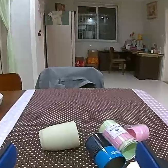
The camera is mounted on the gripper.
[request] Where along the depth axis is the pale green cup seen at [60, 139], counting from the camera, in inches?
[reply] 16.6 inches
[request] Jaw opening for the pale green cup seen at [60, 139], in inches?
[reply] 2.9 inches
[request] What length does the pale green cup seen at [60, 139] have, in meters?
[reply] 0.107 meters
